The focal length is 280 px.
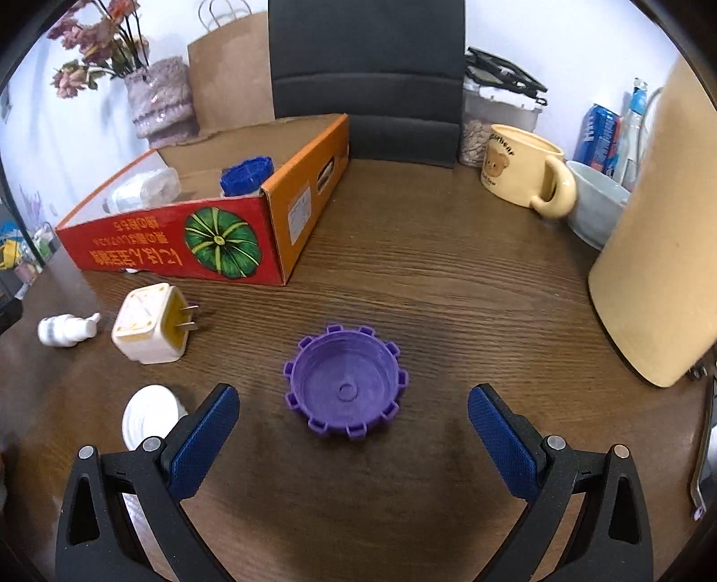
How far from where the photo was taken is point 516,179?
239mm

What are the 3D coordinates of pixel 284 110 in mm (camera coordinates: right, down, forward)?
(-98, -269, 306)

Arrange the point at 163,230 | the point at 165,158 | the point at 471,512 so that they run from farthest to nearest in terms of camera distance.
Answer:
the point at 165,158
the point at 163,230
the point at 471,512

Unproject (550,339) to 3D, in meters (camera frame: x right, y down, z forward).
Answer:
(0.127, 0.023, 0.145)

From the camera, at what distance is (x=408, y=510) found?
0.303ft

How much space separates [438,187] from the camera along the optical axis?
277 millimetres

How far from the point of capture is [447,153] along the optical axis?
30.6 cm

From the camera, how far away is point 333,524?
0.293ft

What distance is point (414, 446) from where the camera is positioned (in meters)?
0.112

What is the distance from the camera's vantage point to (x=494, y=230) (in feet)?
0.727

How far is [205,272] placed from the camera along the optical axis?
0.592 ft

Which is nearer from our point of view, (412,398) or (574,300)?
(412,398)

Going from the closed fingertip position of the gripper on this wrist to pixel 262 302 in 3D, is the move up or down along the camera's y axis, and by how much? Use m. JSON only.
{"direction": "up", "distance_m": 0.038}

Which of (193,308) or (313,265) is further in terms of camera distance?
(313,265)

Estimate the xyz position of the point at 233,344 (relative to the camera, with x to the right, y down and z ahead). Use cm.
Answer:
(-7.2, 2.4, 15.2)

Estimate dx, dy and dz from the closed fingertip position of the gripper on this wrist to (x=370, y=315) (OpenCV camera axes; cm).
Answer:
(0.9, -2.9, 3.4)

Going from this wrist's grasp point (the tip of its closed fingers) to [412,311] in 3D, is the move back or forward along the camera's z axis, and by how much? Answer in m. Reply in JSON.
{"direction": "forward", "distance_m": 0.035}

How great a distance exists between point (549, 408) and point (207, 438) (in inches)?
6.39

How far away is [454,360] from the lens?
0.462 ft

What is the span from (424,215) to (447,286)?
0.301ft

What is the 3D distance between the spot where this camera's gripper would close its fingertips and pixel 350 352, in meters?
0.014

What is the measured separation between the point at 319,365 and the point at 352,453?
0.147ft

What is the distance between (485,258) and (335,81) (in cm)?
28.8

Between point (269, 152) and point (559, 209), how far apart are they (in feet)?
1.152

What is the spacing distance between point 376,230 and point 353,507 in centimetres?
19.5

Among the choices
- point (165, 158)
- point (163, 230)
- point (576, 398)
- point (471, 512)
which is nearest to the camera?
point (471, 512)
